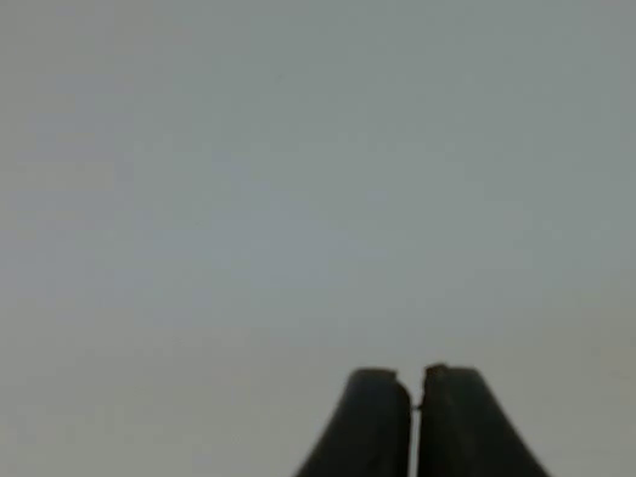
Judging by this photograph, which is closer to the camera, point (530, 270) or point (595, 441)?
point (595, 441)

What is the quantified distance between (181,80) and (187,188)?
0.192 feet

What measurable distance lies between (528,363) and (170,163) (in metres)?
0.14

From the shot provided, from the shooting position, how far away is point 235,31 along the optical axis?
16.43 inches

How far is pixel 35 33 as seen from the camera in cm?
43.3

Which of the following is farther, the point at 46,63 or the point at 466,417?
the point at 46,63

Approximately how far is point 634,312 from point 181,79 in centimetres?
18.8

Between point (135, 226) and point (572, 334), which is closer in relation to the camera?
point (572, 334)

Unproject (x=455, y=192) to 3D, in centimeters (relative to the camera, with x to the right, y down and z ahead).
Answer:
(4.3, -1.4, 33.9)

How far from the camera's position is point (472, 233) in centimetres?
32.6

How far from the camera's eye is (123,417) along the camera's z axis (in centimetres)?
29.7

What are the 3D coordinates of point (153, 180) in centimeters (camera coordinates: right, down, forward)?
(-5.3, -1.9, 36.3)

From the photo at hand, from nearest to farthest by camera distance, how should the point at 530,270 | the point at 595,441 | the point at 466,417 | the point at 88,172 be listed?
the point at 466,417 → the point at 595,441 → the point at 530,270 → the point at 88,172

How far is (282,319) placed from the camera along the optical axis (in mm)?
313

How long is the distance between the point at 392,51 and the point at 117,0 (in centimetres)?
12.1

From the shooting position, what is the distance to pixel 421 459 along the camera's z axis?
103 millimetres

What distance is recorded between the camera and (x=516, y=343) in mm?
295

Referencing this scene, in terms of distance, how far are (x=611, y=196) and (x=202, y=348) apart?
130 mm

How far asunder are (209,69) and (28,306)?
0.384 ft

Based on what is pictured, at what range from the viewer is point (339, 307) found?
31.3cm

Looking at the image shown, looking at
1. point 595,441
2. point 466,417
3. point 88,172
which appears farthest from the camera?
point 88,172

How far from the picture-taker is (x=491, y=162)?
346 millimetres

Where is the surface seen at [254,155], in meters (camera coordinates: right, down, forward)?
(-0.021, -0.028, 0.365)
